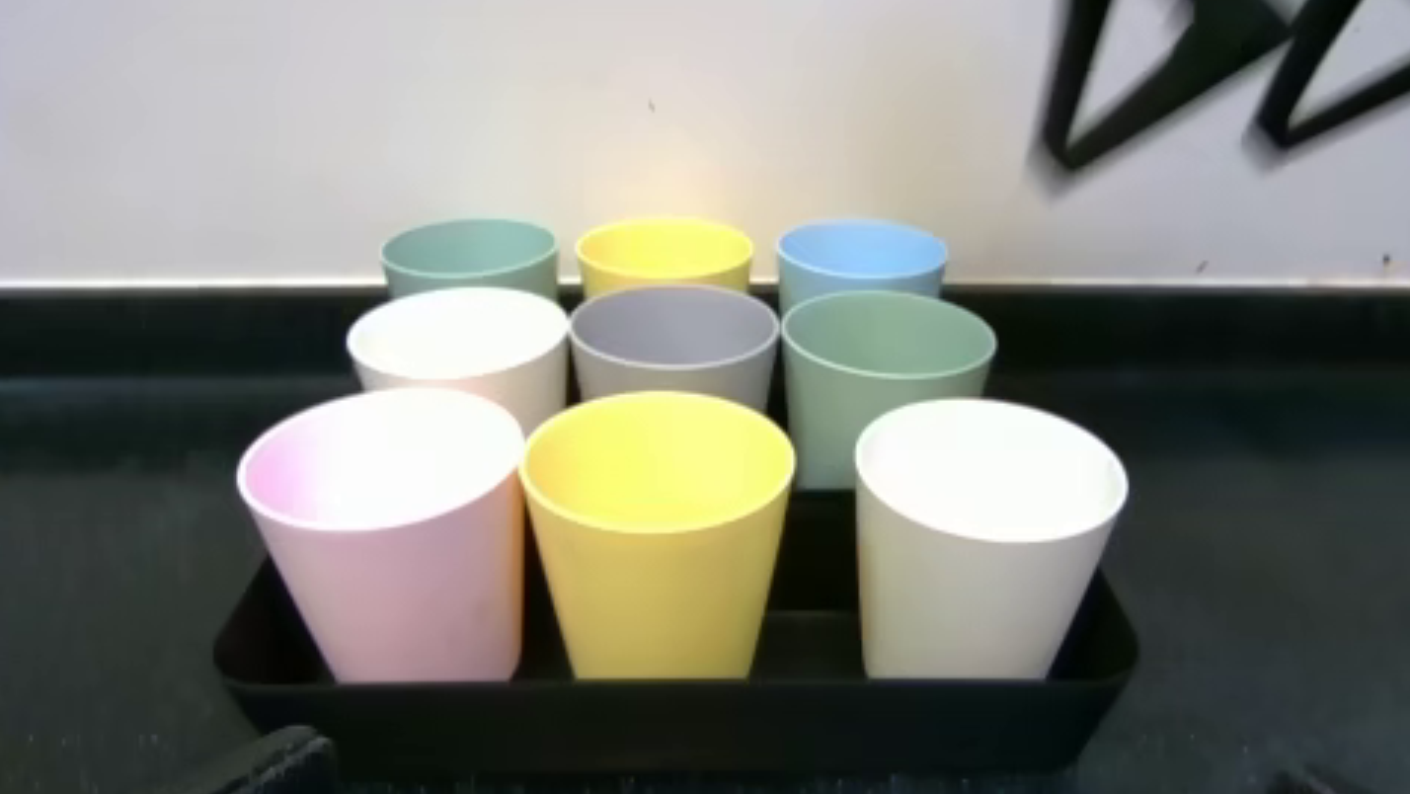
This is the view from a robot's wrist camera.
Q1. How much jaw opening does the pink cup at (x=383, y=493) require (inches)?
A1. 2.5 in

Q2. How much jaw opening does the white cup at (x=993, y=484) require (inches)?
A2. 2.5 in

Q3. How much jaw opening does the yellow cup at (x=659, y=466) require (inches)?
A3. 2.5 in

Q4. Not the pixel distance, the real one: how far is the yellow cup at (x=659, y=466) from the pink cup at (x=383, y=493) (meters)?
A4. 0.085 m

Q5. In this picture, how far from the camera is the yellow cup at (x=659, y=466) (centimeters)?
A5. 29.9 cm

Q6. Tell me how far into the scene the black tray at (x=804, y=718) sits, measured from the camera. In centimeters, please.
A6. 27.3 cm

